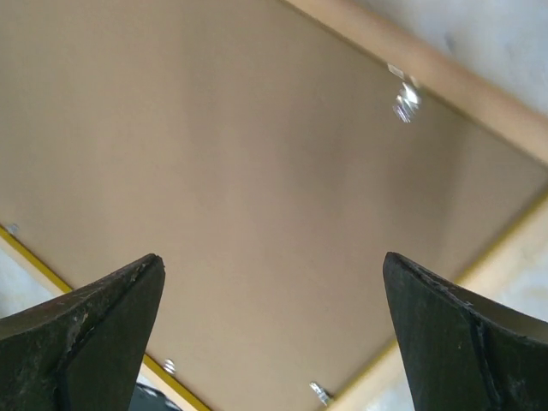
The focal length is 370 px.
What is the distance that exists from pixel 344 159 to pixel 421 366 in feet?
0.423

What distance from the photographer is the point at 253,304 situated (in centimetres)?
27.7

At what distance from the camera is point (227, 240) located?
0.882ft

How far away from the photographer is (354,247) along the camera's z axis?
22.8 cm

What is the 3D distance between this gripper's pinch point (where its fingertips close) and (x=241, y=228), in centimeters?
11.4

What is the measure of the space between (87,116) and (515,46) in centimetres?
28.3

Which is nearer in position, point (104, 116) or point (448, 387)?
point (448, 387)

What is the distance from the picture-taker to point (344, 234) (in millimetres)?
228

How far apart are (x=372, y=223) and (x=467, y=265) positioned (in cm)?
5.7

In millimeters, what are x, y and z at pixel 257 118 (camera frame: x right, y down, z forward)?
(-10, -53, 229)

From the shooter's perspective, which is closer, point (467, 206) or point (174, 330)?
point (467, 206)

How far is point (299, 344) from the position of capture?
0.271 m

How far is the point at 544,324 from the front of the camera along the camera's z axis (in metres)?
0.079

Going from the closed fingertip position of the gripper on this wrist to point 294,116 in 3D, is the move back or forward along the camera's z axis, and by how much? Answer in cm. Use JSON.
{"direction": "forward", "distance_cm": 6.9}

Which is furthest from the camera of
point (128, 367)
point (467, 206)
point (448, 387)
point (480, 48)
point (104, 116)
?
point (104, 116)

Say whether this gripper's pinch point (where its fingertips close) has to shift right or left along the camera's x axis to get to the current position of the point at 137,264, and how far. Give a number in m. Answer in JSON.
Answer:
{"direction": "left", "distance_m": 0.046}

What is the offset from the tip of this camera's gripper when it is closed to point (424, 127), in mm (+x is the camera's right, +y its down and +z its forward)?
(78, -62, 41)

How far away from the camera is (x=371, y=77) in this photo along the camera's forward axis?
0.194m

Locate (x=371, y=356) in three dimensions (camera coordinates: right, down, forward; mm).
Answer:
(66, 102, 247)

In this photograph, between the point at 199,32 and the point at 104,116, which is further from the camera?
the point at 104,116

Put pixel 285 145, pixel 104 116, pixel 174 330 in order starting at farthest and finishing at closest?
pixel 174 330 > pixel 104 116 > pixel 285 145

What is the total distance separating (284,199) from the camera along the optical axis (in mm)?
238

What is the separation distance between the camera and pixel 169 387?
354 millimetres

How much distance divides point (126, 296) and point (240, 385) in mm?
237

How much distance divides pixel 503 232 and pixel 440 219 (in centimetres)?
3.1

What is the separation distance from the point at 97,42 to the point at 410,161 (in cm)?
22.8

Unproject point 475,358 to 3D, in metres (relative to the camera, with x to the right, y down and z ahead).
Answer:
(0.044, 0.033, 0.079)
